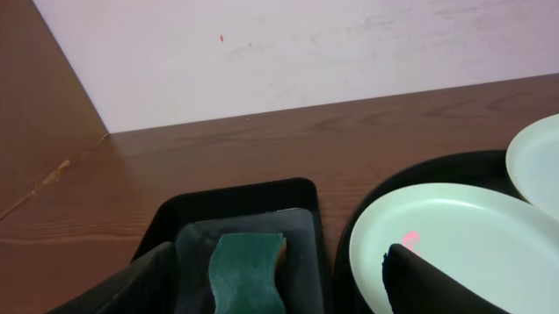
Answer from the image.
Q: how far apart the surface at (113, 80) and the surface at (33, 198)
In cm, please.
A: 27.3 cm.
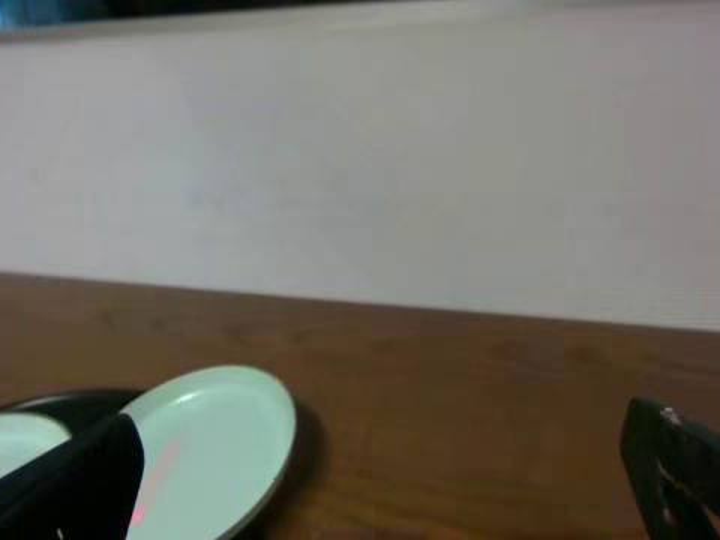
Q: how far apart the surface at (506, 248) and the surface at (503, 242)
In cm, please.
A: 0.9 cm.
